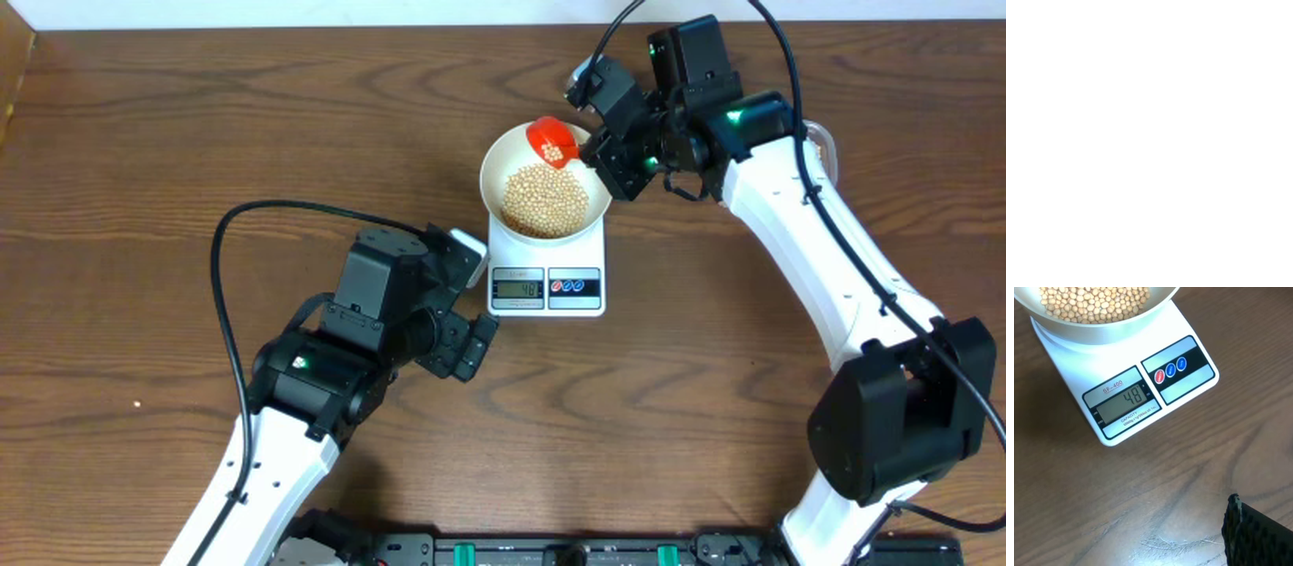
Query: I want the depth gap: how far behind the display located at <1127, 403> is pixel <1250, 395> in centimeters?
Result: about 5.0 cm
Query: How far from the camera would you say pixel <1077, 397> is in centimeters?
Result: about 25.3 cm
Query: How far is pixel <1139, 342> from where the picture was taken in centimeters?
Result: about 27.6 cm
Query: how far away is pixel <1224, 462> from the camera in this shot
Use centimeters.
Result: about 29.4 cm
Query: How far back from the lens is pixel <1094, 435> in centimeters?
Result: about 27.1 cm
